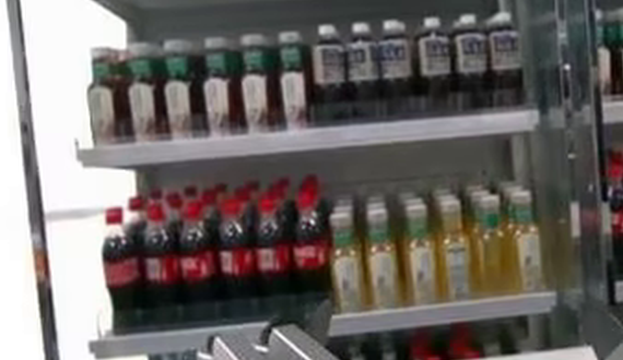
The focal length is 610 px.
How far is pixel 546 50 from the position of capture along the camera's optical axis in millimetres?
1078

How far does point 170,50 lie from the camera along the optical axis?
4.091 ft

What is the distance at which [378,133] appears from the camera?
1157 millimetres

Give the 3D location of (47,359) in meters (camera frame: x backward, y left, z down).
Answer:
(-1.153, 0.448, 0.308)

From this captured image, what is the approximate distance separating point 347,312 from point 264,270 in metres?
0.178

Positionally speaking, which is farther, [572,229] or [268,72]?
[268,72]

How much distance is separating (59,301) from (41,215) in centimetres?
81.9

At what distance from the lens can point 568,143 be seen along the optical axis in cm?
104.0

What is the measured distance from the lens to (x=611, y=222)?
1.034 metres

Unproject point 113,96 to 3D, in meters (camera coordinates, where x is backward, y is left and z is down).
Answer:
(-1.251, 0.373, -0.161)

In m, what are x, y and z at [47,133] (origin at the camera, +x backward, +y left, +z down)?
(-1.825, 0.716, -0.129)

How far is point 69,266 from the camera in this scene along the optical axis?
6.081 ft

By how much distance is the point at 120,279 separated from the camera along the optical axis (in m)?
1.227

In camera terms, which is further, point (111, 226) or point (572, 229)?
point (111, 226)

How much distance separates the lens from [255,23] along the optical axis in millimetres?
1511

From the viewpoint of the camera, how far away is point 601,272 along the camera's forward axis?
1.040m

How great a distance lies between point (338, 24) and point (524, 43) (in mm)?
488

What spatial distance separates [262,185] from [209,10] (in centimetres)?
43.6

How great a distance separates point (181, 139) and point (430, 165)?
0.586 meters

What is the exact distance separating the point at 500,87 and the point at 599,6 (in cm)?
50.7

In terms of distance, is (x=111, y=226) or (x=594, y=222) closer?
(x=594, y=222)
